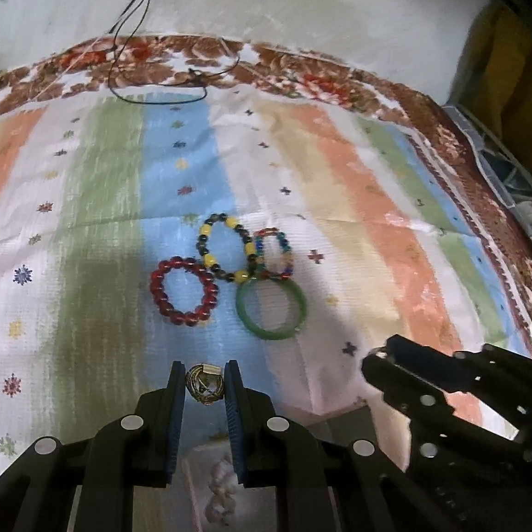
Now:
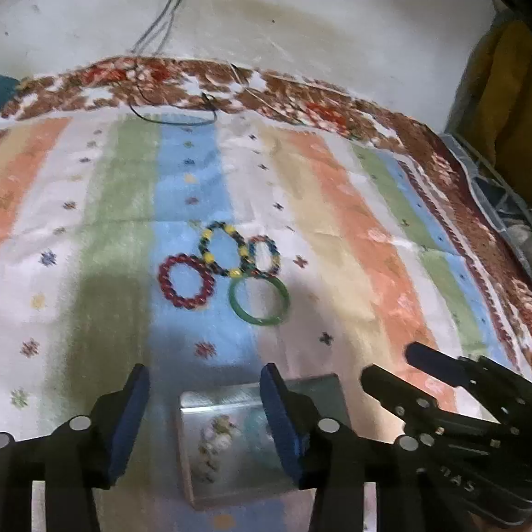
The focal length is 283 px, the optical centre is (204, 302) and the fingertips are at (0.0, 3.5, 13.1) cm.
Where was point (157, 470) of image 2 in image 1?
[167, 517]
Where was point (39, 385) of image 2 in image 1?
[26, 430]
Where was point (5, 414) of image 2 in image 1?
out of view
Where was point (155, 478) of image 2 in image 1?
[166, 526]
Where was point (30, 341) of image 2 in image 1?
[11, 377]
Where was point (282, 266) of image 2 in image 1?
[295, 264]
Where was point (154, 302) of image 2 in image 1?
[148, 321]
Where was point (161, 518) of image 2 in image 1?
out of view
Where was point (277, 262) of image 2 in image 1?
[290, 259]
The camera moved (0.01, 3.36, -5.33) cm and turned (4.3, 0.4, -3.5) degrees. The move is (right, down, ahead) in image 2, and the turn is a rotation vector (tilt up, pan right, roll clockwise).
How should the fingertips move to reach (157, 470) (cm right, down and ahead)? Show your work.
Same point in image 1: (167, 517)
Lens distortion: too large to triangulate
Depth ≈ 21.7 cm
Right of the camera ≈ -4.1 cm
Down from the camera ≈ 14.9 cm
Offset = (right, down, depth) - fingertips = (-4.1, 14.9, 21.7) - (0.0, 3.5, 13.1) = (-4.1, 11.4, 8.6) cm
Would closing now pinch that exact spot? no
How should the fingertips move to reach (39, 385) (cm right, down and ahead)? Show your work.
Same point in image 1: (26, 430)
Lens distortion: too large to triangulate
Depth ≈ 23.7 cm
Right of the camera ≈ -16.2 cm
Down from the camera ≈ 8.2 cm
Offset = (right, down, depth) - fingertips = (-16.2, 8.2, 23.7) - (0.0, 3.5, 13.1) = (-16.2, 4.7, 10.6) cm
Would closing now pinch that exact spot? no
